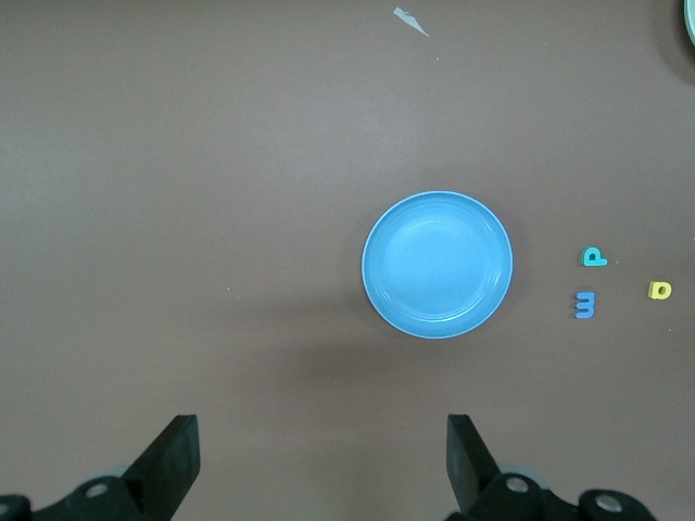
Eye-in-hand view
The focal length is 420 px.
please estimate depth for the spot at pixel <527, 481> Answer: approx. 104 mm
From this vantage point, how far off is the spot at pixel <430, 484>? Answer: approx. 623 mm
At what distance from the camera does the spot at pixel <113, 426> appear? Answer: approx. 620 mm
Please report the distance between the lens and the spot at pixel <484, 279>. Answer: approx. 568 mm
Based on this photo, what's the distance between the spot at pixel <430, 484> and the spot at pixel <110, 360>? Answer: approx. 504 mm
